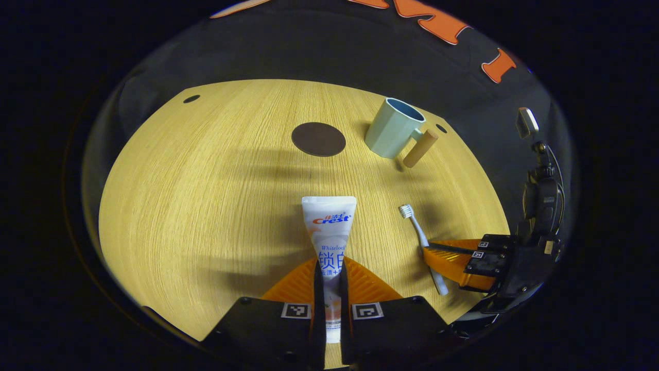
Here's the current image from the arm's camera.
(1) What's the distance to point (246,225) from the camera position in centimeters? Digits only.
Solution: 16.8
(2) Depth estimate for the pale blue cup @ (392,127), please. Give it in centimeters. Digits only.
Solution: 22.9
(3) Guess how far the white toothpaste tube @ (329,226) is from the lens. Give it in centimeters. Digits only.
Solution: 12.8
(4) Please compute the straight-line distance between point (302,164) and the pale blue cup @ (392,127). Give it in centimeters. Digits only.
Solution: 15.4
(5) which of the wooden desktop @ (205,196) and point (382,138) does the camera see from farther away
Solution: point (382,138)
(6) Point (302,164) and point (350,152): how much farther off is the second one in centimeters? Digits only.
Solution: 3.6
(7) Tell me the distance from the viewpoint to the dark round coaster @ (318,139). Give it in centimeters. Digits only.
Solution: 26.4
